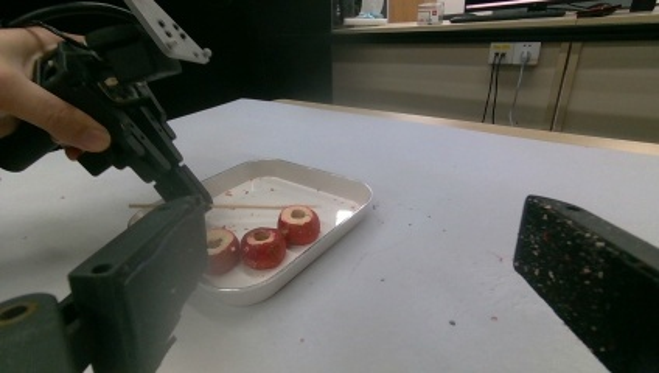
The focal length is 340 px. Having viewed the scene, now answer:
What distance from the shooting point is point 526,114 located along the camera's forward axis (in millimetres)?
1337

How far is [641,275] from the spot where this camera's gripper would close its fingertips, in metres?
0.071

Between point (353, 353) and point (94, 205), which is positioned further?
point (94, 205)

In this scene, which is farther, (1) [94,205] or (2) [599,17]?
(2) [599,17]

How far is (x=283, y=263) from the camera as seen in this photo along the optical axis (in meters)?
0.220

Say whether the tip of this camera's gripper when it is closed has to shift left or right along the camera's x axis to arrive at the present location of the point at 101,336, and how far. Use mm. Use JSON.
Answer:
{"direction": "left", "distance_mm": 46}

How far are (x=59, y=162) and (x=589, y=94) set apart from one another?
1517mm

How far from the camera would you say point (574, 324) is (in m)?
0.072

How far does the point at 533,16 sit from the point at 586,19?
0.554 ft

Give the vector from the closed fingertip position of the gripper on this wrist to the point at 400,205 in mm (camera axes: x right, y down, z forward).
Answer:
(50, 10, 169)

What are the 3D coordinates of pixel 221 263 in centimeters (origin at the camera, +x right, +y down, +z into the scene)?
(-6.7, 4.8, 21.0)

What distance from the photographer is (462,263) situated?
0.212 meters

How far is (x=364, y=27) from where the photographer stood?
5.370 ft

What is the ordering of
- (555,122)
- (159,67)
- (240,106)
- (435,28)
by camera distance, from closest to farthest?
(159,67) < (240,106) < (555,122) < (435,28)

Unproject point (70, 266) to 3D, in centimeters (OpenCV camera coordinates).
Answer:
(-18.5, 5.8, 23.9)

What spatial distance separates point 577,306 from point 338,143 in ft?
1.192

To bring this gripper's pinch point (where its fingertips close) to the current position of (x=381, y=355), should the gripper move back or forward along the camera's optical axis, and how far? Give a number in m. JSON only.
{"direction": "forward", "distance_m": 0.047}

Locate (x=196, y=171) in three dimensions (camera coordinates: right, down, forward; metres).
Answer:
(-0.149, -0.016, 0.380)

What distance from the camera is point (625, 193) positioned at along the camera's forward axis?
10.71 inches

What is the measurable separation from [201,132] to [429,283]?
0.430 meters

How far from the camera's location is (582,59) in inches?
46.18

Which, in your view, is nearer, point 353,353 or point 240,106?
point 353,353

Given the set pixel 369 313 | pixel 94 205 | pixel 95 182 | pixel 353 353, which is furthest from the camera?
pixel 95 182

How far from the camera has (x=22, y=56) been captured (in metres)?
0.206

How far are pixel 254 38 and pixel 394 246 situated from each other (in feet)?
3.914

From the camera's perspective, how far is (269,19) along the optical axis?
124.2 centimetres

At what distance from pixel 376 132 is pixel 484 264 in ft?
0.882
